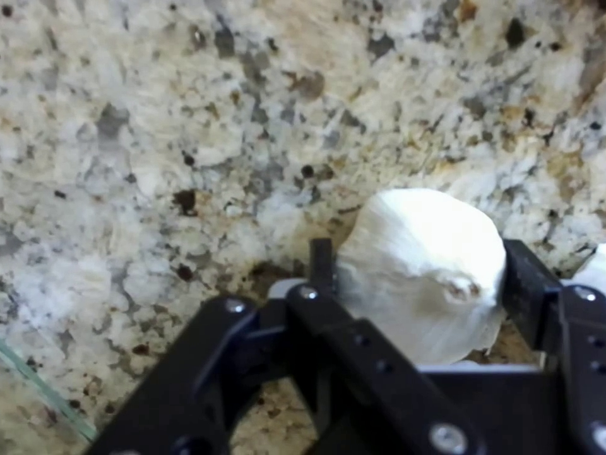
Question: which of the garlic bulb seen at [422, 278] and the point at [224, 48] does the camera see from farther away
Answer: point at [224, 48]

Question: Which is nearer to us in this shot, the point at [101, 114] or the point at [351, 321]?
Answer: point at [351, 321]

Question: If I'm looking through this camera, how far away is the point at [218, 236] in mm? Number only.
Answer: 177

